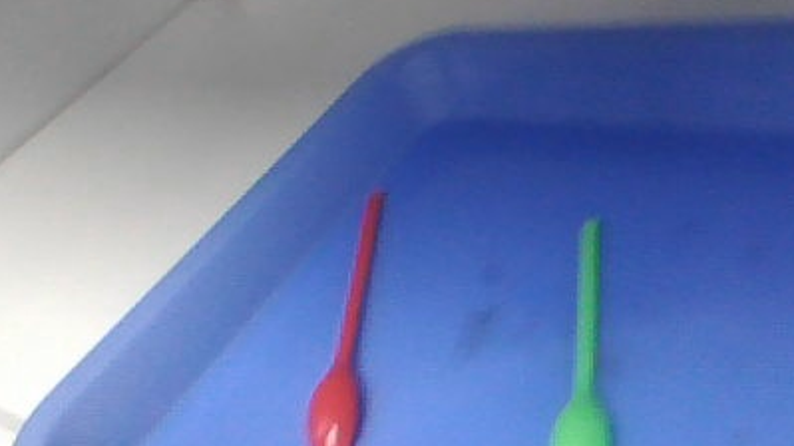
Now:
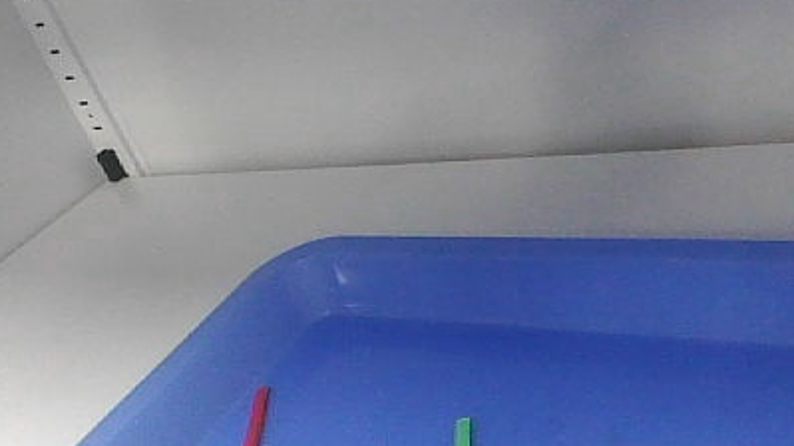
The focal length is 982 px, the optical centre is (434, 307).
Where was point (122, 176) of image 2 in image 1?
out of view
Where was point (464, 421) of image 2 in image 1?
[592, 227]
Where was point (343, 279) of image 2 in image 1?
[459, 79]
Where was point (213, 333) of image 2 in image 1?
[326, 134]
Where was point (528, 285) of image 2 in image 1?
[666, 79]
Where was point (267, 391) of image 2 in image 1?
[382, 195]
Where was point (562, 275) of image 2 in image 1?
[706, 66]
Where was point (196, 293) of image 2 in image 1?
[306, 98]
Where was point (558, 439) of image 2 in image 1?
[696, 244]
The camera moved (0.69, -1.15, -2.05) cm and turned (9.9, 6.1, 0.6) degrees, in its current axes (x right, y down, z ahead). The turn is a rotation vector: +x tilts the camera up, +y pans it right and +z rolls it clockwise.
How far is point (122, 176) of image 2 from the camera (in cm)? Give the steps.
Same point in image 1: out of view, so can't triangulate
Depth: about 73.1 cm
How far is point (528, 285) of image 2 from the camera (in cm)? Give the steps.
Same point in image 1: (666, 79)
Lens distortion: small
With the camera's turn undone = (666, 79) rotated by (-9.9, -6.1, -0.6) degrees = (552, 254)
Disparity in y = 254 - 285 = -31 px
Pixels from centre = 254 - 307 = -53 px
Depth = (focal length * move down - pixels from centre * move ahead) / disparity = (982 * (-1.15) - (-53) * (-2.05)) / (-31) = (-1129.3 - 108.65) / (-31) = -1237.95 / (-31) = 39.9 cm
